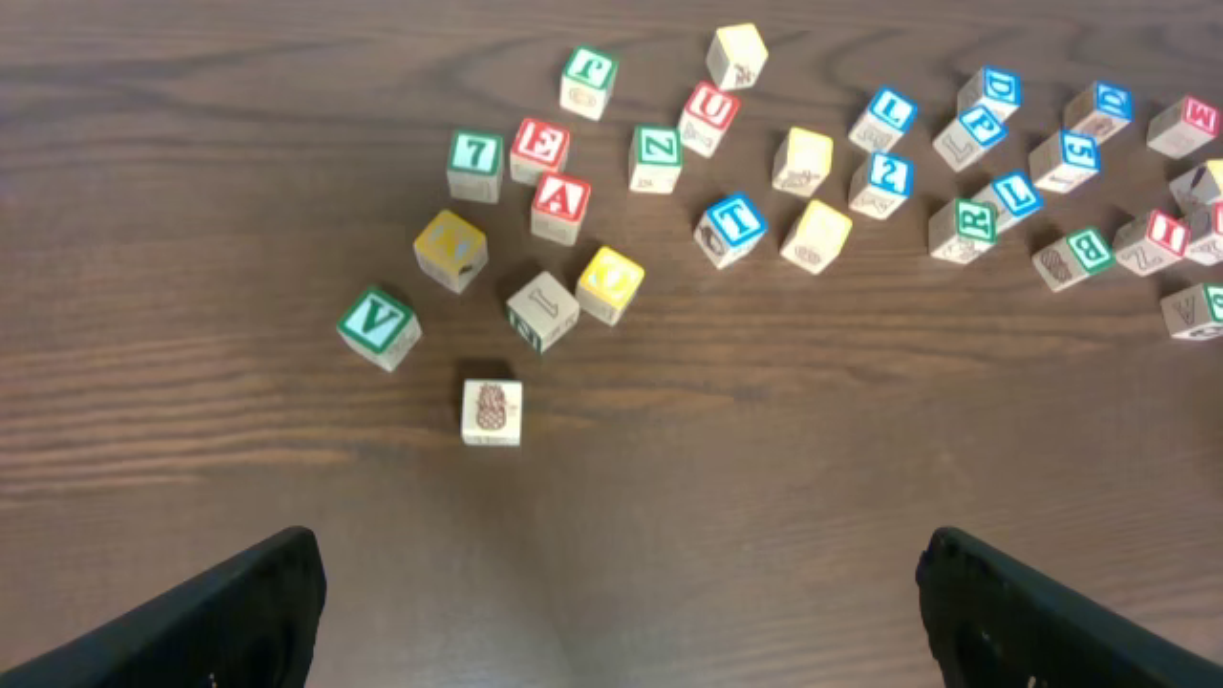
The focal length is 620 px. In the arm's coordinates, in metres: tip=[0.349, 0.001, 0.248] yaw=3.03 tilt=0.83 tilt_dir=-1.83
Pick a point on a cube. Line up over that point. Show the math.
Cube: at (614, 276)
Spot straight below the gripper: (539, 577)
Offset right in the picture ≈ 0.033 m
Offset up in the picture ≈ 0.164 m
Picture right, in the arm's axes = (cos(yaw), sin(yaw)) = (cos(3.03), sin(3.03)) = (-0.994, 0.111)
Picture up, in the arm's axes = (-sin(yaw), cos(yaw)) = (-0.111, -0.994)
Move = offset right × picture right + offset up × picture up = 0.033 × (-0.994, 0.111) + 0.164 × (-0.111, -0.994) = (-0.051, -0.159) m
New position = tip + move = (0.349, 0.001) + (-0.051, -0.159) = (0.298, -0.158) m
Distance to move = √((-0.051)² + (-0.159)²) = 0.167 m
Lined up before the move (within 0.02 m)? 0.167 ≥ 0.02, so no
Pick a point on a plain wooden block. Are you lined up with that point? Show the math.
Plain wooden block: at (490, 394)
Spot straight below the gripper: (539, 577)
Offset right in the picture ≈ -0.032 m
Offset up in the picture ≈ 0.090 m
Picture right, in the arm's axes = (cos(yaw), sin(yaw)) = (cos(3.03), sin(3.03)) = (-0.994, 0.111)
Picture up, in the arm's axes = (-sin(yaw), cos(yaw)) = (-0.111, -0.994)
Move = offset right × picture right + offset up × picture up = -0.032 × (-0.994, 0.111) + 0.090 × (-0.111, -0.994) = (0.022, -0.093) m
New position = tip + move = (0.349, 0.001) + (0.022, -0.093) = (0.371, -0.092) m
Distance to move = √(0.022² + (-0.093)²) = 0.096 m
Lined up (within 0.02 m)? 0.096 ≥ 0.02, so no
